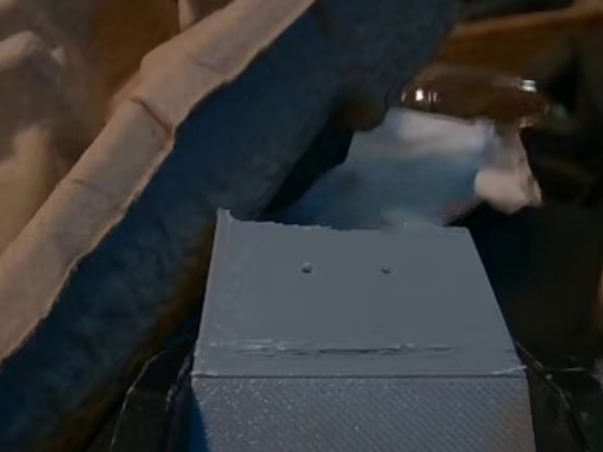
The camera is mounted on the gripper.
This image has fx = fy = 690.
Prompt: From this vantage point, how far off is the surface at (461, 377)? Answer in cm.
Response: 8.8

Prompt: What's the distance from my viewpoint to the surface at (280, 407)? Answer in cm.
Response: 8.4

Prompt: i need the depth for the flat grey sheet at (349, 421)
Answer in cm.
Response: 8.4

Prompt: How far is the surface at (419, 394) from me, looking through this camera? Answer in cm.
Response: 8.6

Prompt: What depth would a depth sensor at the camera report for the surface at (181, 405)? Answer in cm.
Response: 8.2

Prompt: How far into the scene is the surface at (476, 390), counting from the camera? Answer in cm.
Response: 8.7

